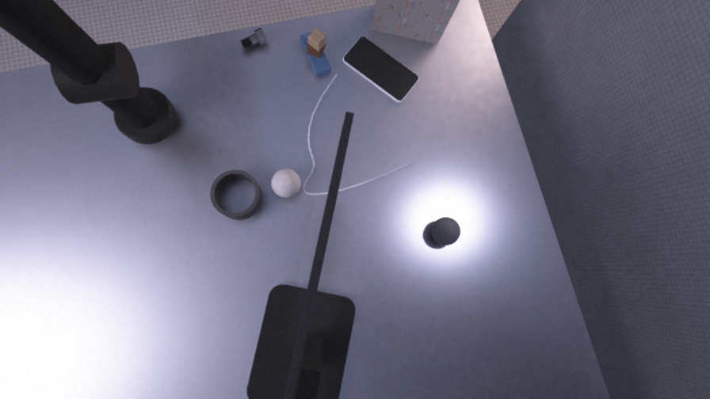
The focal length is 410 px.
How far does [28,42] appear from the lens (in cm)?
49.0

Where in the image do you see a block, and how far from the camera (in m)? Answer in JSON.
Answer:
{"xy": [317, 39], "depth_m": 0.809}

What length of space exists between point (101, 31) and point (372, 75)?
1415mm

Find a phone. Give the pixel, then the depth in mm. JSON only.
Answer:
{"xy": [380, 69], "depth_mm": 880}

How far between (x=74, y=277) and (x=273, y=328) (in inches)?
15.25

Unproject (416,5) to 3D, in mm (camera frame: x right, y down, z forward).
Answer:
(120, -381, 797)

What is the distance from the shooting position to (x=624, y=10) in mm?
778

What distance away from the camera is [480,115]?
0.888 m

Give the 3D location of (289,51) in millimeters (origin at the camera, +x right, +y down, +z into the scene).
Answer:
(-141, -321, 879)

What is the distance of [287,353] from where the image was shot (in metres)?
0.763

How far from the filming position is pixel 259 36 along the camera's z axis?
0.849 m

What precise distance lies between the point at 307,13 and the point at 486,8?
0.807 m

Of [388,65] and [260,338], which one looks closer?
[260,338]

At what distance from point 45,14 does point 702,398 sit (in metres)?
1.261

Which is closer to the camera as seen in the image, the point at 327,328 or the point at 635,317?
the point at 327,328

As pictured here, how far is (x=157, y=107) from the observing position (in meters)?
0.793

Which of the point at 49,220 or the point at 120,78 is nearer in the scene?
the point at 120,78

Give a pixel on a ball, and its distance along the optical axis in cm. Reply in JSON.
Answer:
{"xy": [445, 230], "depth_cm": 78.1}

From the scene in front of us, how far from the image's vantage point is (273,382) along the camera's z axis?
752 millimetres

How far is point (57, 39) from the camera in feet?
1.650
